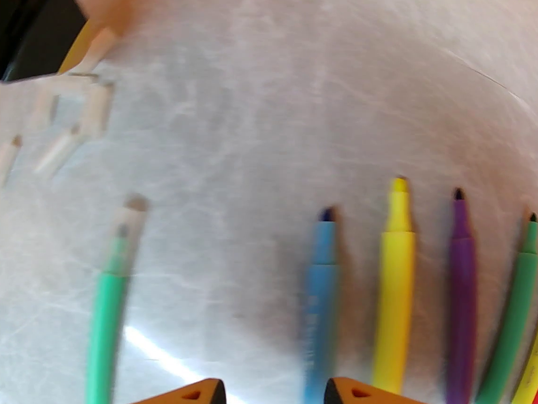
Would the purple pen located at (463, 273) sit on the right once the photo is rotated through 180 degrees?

no

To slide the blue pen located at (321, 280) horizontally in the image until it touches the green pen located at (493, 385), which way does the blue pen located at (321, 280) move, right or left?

right

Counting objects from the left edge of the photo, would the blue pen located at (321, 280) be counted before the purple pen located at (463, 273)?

yes

